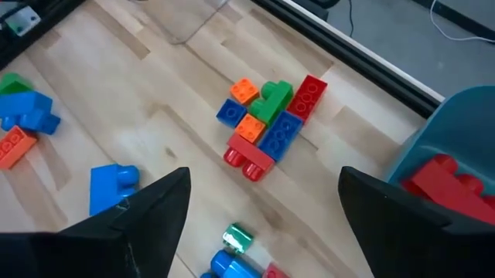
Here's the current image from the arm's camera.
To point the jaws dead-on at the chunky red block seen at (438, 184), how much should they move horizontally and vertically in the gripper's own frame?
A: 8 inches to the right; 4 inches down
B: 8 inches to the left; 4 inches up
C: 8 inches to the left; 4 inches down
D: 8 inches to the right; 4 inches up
A: 8 inches to the right; 4 inches down
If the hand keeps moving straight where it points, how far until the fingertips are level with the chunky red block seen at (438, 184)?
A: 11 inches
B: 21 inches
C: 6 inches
C: 6 inches
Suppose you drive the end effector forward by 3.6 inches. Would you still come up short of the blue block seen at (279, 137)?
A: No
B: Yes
B: Yes
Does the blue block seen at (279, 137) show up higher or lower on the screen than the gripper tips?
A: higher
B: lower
A: higher
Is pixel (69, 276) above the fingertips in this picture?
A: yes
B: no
B: no
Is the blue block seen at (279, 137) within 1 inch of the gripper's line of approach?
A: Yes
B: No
B: No
